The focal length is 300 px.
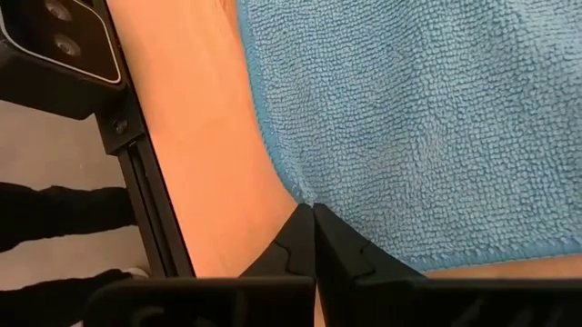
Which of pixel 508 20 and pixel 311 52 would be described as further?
pixel 311 52

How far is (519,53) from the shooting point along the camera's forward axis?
9.5 cm

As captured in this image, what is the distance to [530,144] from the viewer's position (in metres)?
0.095

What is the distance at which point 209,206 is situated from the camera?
0.142m

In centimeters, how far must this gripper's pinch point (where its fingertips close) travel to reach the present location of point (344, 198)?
1.3

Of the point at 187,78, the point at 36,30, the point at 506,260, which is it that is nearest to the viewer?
the point at 506,260

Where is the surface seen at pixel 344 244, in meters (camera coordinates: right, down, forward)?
(0.013, 0.020, 0.073)

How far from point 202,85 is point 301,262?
118 millimetres

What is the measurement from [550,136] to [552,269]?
0.144ft

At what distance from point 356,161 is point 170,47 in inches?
4.74

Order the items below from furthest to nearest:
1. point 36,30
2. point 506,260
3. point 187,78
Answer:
1. point 187,78
2. point 36,30
3. point 506,260

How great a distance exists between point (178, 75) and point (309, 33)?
0.075 m

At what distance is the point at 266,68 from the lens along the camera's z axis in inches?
5.28

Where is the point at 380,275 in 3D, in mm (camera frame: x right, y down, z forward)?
(18, 22, 59)

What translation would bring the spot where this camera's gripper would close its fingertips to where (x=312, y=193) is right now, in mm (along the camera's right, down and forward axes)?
(-2, -7, 10)

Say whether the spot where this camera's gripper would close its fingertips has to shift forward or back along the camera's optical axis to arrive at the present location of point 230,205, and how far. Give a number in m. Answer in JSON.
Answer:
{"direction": "forward", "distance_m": 0.030}

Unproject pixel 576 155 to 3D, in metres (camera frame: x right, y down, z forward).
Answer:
(0.087, -0.003, 0.089)

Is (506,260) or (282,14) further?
(282,14)

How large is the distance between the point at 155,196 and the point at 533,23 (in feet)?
0.560

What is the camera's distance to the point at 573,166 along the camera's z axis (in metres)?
0.090

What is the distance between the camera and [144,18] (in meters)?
0.168

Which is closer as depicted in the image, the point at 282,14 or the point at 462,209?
the point at 462,209

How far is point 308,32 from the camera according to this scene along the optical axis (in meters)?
0.126

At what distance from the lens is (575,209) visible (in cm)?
8.9

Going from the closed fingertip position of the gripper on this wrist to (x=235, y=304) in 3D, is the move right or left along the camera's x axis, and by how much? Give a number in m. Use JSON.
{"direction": "left", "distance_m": 0.017}

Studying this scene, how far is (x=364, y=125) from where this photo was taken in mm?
115
